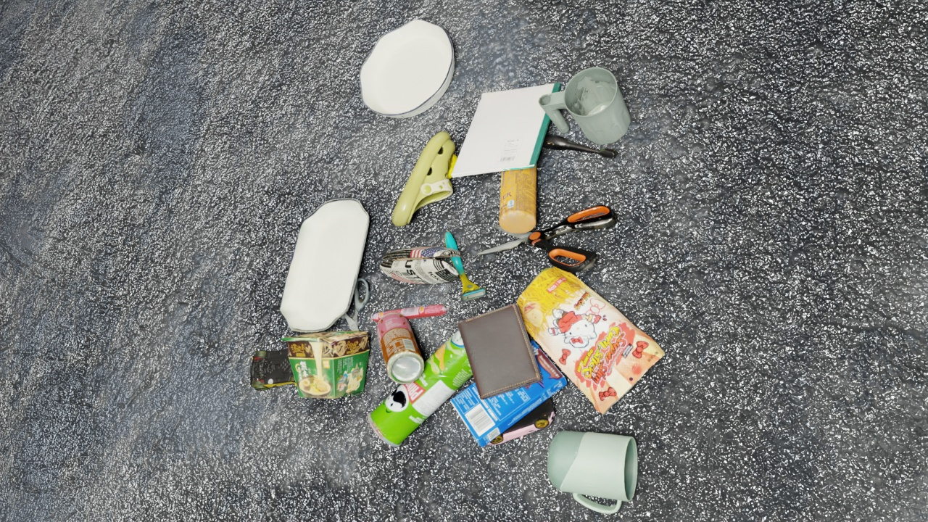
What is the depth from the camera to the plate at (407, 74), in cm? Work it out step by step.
Opposite edges: (411, 21), (411, 116)
True span across the view: about 18.5 cm
Span in the image = 116 - 21 = 95 px
Focal length: about 670 px
Depth = focal length * true span / span in the image = 670 * 18.5 / 95 = 130.5 cm
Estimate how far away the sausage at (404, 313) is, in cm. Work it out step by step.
Opposite edges: (371, 317), (447, 309)
True span across the view: about 13.1 cm
Span in the image = sqrt((447 - 371)^2 + (317 - 309)^2) = 76 px
Depth = focal length * true span / span in the image = 670 * 13.1 / 76 = 115.5 cm
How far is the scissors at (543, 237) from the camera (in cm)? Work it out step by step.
Opposite edges: (483, 254), (603, 205)
True span across the view: about 20.4 cm
Span in the image = sqrt((603 - 483)^2 + (254 - 205)^2) = 130 px
Depth = focal length * true span / span in the image = 670 * 20.4 / 130 = 105.1 cm
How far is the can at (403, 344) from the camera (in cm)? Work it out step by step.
Opposite edges: (392, 313), (410, 382)
True span across the view: about 11.4 cm
Span in the image = sqrt((410 - 392)^2 + (382 - 313)^2) = 71 px
Depth = focal length * true span / span in the image = 670 * 11.4 / 71 = 107.6 cm
